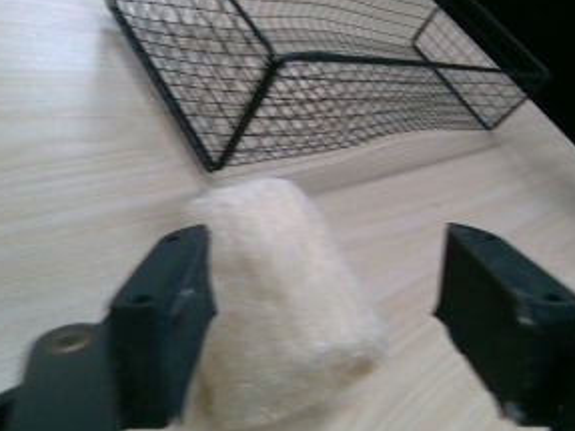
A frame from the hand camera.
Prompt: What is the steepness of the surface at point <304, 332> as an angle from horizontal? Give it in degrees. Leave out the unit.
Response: 30

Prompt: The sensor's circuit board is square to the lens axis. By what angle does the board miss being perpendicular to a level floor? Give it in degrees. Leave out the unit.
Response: 43

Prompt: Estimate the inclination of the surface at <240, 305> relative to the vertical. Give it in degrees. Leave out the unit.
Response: 36

